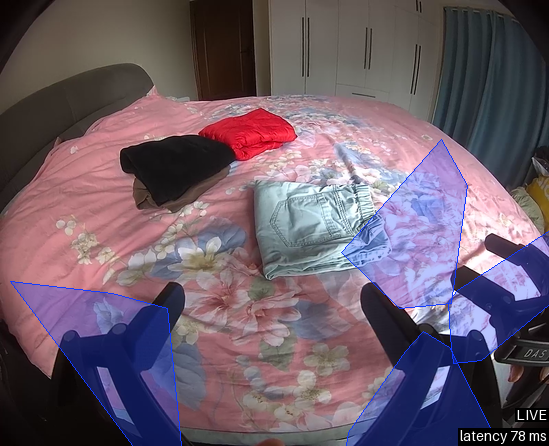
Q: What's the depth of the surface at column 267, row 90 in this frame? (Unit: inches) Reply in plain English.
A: Around 92.1 in.
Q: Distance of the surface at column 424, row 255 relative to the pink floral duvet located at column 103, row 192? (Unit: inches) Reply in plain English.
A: Looks like 29.5 in.
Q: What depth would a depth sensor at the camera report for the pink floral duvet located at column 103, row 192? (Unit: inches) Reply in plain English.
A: I'd estimate 16.1 in.
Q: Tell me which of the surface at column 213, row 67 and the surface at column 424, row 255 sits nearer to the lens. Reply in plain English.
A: The surface at column 424, row 255 is nearer.
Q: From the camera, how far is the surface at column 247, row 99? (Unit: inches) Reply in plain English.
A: The surface at column 247, row 99 sits about 48.5 in away.
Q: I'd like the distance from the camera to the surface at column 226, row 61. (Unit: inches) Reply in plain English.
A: 96.8 in.
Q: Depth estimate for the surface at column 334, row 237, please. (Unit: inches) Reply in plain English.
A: Its depth is about 13.6 in.
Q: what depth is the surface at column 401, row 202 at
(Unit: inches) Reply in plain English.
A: Depth: 17.2 in.
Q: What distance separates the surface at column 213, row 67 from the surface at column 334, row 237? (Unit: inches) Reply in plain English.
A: Straight line: 135.3 in.
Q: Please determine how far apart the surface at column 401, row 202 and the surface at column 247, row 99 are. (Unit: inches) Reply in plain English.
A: About 48.0 in apart.
